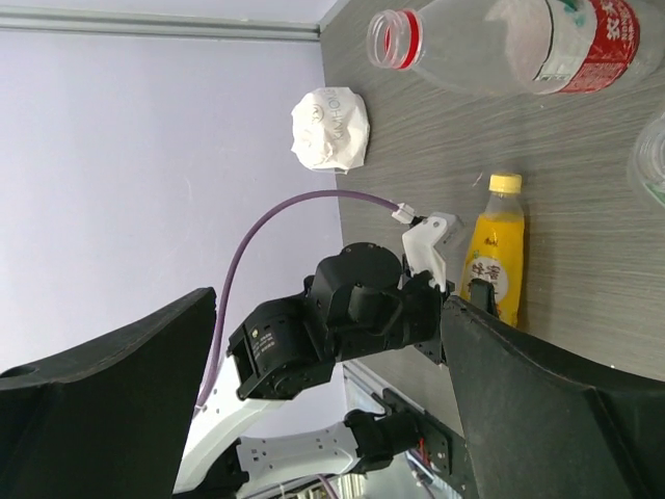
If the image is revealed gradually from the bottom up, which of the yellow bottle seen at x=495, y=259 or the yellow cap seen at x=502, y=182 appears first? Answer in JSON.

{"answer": "the yellow bottle"}

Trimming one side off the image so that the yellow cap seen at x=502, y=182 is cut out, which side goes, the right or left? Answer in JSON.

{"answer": "right"}

